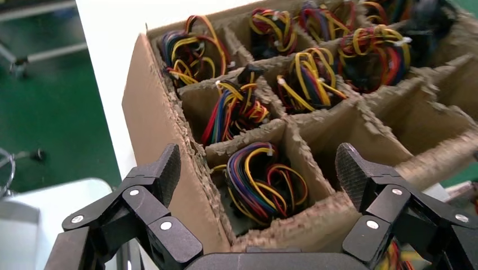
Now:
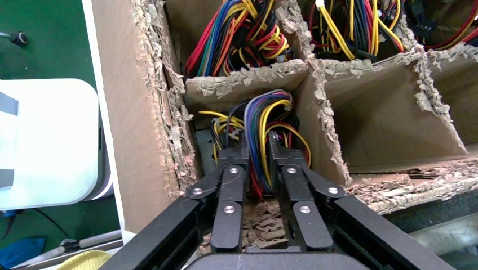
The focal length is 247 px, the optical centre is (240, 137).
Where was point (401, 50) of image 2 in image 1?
[344, 98]
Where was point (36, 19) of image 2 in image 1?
[53, 136]
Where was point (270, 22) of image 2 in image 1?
[252, 100]
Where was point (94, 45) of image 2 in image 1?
[128, 140]
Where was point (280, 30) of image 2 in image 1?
[260, 103]
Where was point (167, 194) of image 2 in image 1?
[208, 221]
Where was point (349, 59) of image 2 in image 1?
[311, 111]
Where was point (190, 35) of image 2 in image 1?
[199, 119]
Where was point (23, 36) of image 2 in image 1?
[41, 152]
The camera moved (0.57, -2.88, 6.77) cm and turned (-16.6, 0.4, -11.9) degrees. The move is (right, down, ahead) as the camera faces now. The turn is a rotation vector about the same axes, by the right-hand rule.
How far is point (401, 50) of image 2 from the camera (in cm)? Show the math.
Match in image 1: (344, 98)
Lens distortion: small
Without the rotation = (344, 98) rotated by (16.6, -0.4, 11.9) degrees = (364, 45)
Disparity in x = 364 - 401 = -37 px
Pixels from centre = 364 - 240 = 124 px
Depth = (focal length × move right - pixels from centre × move ahead) / disparity = (247 × 0.57 - 124 × 6.77) / (-37) = (140.79 - 839.48) / (-37) = -698.69 / (-37) = 18.9 cm
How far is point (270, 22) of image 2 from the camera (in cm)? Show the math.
Match in image 1: (252, 100)
Lens distortion: small
Without the rotation = (252, 100) rotated by (16.6, -0.4, 11.9) degrees = (267, 25)
Disparity in x = 267 - 270 = -3 px, too small to triangulate
Depth by eye ≈ 18.0 cm
